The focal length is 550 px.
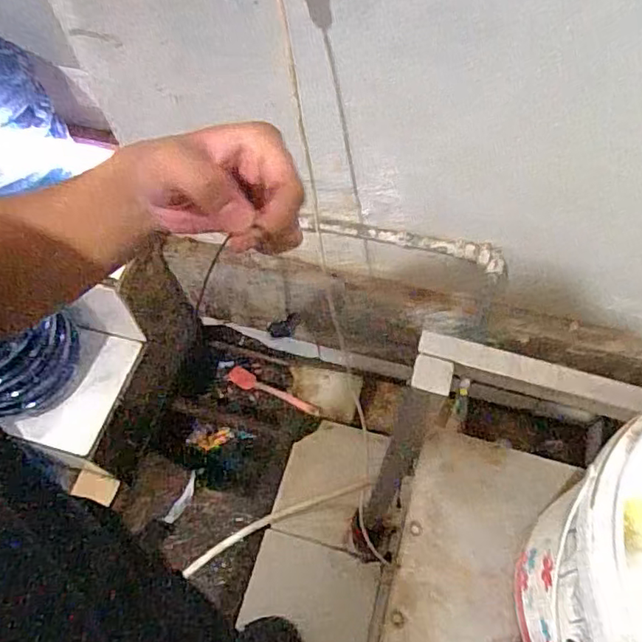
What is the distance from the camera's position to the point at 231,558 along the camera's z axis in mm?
1361

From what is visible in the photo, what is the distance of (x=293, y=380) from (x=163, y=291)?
0.478 m

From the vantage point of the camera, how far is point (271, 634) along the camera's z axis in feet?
4.210

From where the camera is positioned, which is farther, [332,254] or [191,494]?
[191,494]

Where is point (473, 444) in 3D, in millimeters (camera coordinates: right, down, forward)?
(207, 166, 759)

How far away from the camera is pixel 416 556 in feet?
2.253

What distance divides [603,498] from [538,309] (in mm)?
737

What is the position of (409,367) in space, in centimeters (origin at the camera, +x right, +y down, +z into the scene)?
(23.9, 12.3, 149.6)

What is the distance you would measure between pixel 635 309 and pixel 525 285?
0.694 ft

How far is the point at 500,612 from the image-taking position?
0.657 metres

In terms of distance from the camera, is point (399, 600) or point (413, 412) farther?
point (413, 412)

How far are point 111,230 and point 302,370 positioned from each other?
127.1cm

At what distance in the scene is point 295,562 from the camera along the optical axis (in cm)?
134.8

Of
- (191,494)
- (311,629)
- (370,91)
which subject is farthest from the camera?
(191,494)

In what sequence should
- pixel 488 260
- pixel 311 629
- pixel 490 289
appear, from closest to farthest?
pixel 488 260
pixel 490 289
pixel 311 629

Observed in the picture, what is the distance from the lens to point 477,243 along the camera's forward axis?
39.52 inches

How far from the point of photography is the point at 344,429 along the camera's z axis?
150.2 cm

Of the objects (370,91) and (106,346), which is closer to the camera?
(370,91)

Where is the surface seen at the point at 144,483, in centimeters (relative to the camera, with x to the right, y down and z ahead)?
(-44.3, 40.4, 144.7)

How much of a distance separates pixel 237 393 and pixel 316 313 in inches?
18.15

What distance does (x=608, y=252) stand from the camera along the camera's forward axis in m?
0.983

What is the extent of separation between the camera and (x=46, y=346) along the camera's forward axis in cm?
114.5

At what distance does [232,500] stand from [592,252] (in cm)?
102.1
